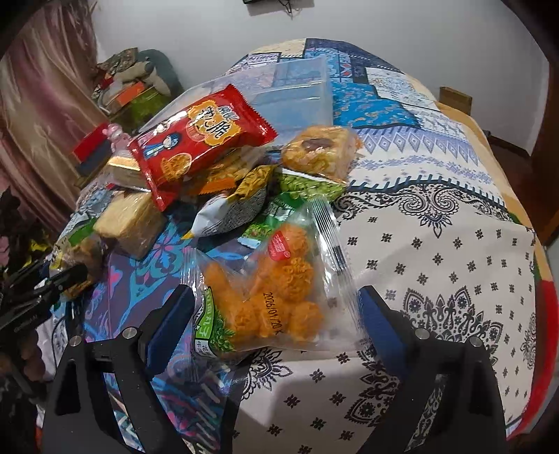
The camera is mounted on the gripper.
How far off is the square orange cake pack at column 320, row 149 from the red noodle-snack bag at column 199, row 140 (mm)? Answer in JSON.
=> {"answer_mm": 96}
Compare the red noodle-snack bag at column 199, row 140 with the spot at pixel column 202, row 349: which one is closer to the camera? Answer in JSON.
=> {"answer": "spot at pixel column 202, row 349"}
Now find how far the spot at pixel column 263, row 84 is from the spot at pixel column 289, row 193. (in mm) Answer in JSON.
=> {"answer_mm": 452}
Tell me the distance between the camera and the square orange cake pack at column 320, row 149. (in mm) Answer in JSON.
=> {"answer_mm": 155}
Distance from camera: which is greater, the spot at pixel column 289, row 193 or the spot at pixel column 324, row 294? Answer in JSON.
=> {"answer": "spot at pixel column 289, row 193"}
the depth at the spot at pixel column 150, row 235 (mm)? Answer in JSON.
=> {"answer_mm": 180}
The spot at pixel column 150, row 235 from the spot at pixel column 234, row 310, distance (mm)? Answer in JSON.
=> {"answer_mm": 134}
What's the camera's distance to the spot at pixel column 118, row 321 (mm)? Answer in JSON.
=> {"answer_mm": 128}
